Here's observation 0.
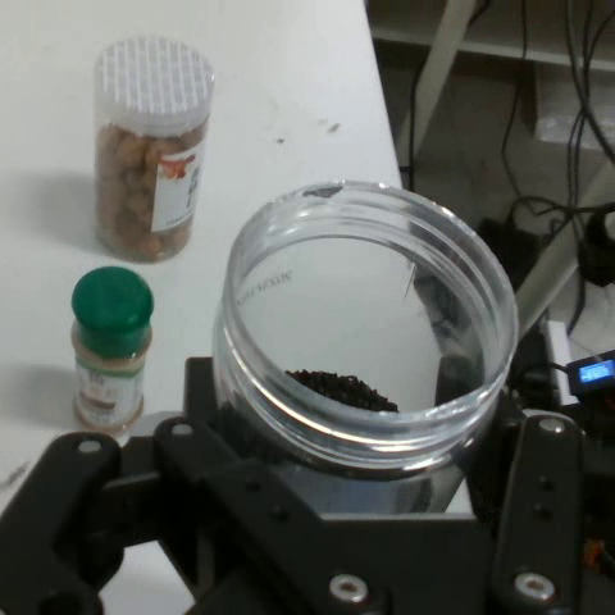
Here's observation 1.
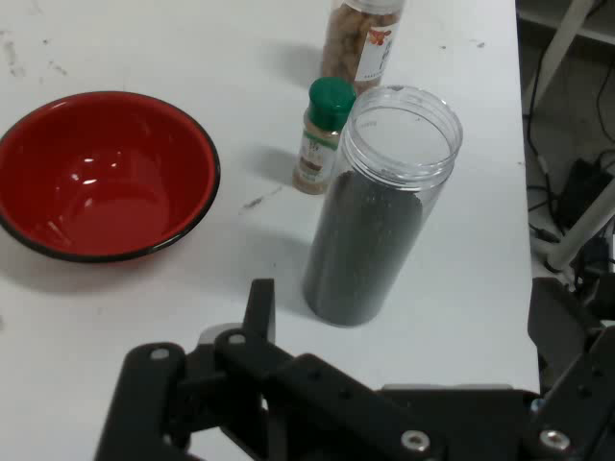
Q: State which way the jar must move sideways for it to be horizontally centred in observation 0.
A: right
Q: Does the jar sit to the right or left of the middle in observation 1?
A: right
